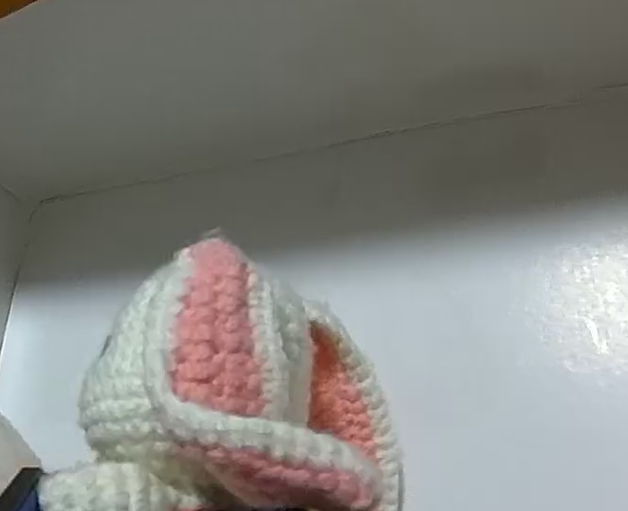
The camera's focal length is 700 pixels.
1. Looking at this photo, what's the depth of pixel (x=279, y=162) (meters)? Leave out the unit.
0.271
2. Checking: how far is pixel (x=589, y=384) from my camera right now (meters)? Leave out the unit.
0.191
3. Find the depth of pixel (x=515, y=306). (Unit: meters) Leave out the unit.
0.211
